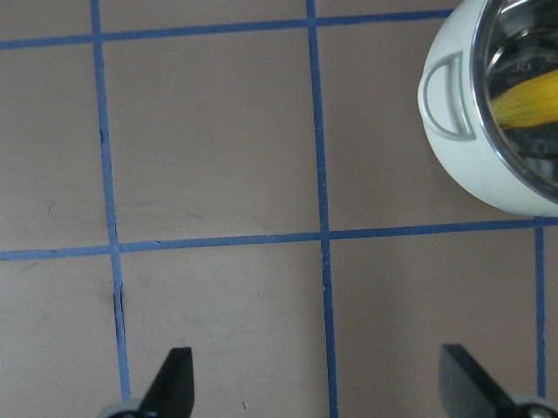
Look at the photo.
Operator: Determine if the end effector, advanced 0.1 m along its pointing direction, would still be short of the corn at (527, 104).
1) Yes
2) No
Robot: 1) Yes
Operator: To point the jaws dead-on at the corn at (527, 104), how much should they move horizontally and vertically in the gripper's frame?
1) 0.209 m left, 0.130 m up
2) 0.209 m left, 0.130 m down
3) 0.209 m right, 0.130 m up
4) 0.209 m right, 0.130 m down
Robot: 3) 0.209 m right, 0.130 m up
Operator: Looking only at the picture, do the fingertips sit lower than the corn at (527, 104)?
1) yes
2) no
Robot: 1) yes
